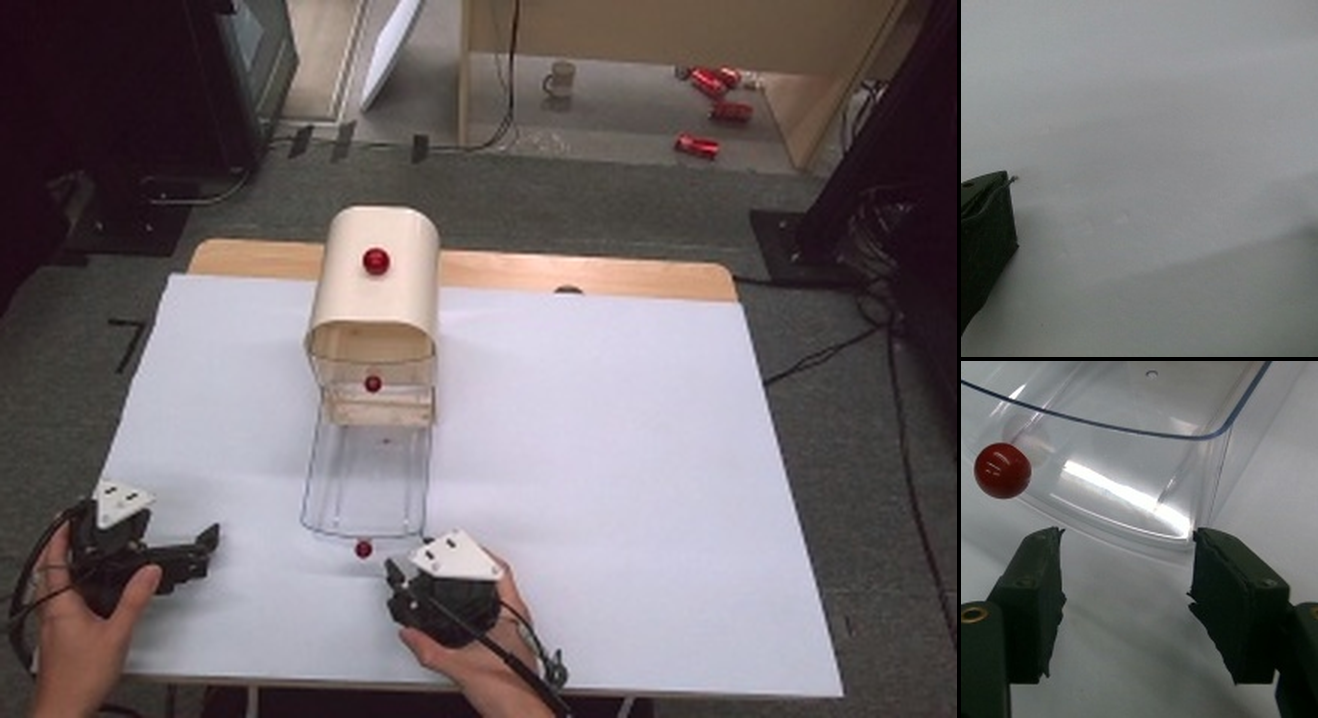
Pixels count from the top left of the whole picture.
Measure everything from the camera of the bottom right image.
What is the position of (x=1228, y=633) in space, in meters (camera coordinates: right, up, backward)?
(0.019, -0.020, -0.078)

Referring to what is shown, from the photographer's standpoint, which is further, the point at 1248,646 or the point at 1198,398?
the point at 1198,398

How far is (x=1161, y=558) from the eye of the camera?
0.126 meters

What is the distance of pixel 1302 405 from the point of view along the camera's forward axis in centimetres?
17.1

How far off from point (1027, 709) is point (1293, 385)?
0.184 metres

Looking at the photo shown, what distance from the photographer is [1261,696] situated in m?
0.102

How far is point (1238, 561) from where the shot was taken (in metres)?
0.078

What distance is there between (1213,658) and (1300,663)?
4.6cm

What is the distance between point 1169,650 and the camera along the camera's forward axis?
0.109m

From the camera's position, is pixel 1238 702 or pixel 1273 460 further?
pixel 1273 460

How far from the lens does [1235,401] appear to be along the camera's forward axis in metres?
0.172

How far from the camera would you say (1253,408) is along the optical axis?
6.71 inches

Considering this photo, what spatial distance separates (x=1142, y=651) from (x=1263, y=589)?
0.169 ft

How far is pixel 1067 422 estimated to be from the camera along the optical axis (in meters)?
0.168

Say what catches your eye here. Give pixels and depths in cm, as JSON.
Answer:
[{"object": "red knob", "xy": [1001, 469], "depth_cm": 10.3}]

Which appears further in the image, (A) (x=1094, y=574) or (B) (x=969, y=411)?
(B) (x=969, y=411)

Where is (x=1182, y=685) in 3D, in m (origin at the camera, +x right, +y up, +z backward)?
(0.012, -0.042, -0.103)

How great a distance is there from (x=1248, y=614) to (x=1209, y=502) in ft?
0.246
